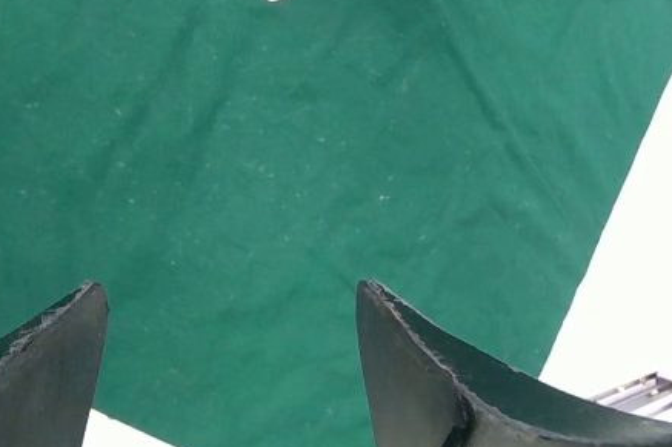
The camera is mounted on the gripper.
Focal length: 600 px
Do you know how far the fingertips are from the green cloth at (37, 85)?
A. 21cm B. 15cm C. 11cm
B.
